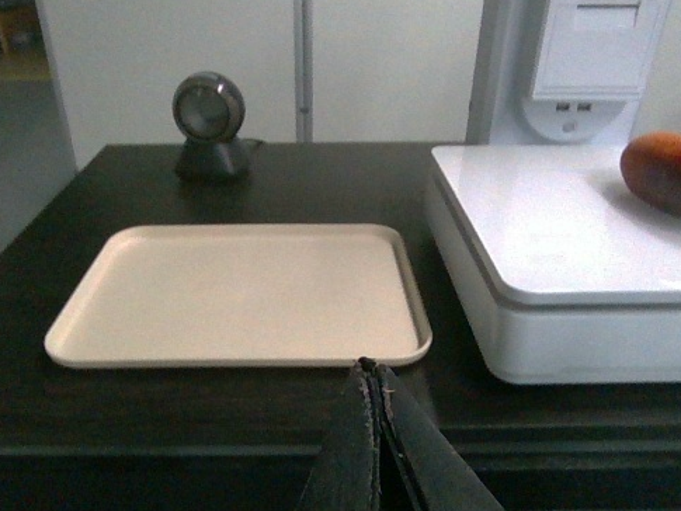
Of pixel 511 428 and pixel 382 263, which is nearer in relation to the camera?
pixel 511 428

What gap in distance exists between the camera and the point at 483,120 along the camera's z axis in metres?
0.683

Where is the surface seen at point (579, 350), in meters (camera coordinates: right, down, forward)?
(0.155, 0.062, 0.372)

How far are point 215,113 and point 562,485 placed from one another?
1.856 feet

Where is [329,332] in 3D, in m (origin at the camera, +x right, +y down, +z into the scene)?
(-0.009, 0.062, 0.454)

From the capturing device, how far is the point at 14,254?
0.566 meters

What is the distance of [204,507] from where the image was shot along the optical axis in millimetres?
375

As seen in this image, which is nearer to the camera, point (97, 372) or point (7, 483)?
point (7, 483)

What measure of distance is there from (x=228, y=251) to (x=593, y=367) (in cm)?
34.9

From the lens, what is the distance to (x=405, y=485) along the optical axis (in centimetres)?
7.7

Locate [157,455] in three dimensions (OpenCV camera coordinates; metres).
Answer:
(-0.119, 0.131, 0.359)

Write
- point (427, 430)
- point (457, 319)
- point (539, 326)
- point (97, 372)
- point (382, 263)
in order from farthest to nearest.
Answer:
point (382, 263) → point (457, 319) → point (97, 372) → point (539, 326) → point (427, 430)

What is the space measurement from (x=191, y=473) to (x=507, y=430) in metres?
0.209

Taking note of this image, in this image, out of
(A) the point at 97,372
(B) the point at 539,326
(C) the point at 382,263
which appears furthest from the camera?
(C) the point at 382,263

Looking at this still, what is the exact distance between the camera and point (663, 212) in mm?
458

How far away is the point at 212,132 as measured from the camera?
722mm

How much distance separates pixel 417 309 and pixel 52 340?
0.292 metres

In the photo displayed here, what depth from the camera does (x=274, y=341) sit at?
0.443 metres

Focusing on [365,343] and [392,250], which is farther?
[392,250]

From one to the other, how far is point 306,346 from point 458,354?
0.116m

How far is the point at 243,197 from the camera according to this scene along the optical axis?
695 millimetres

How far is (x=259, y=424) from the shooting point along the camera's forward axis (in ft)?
1.218

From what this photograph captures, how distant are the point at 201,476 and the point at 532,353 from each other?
0.232 meters
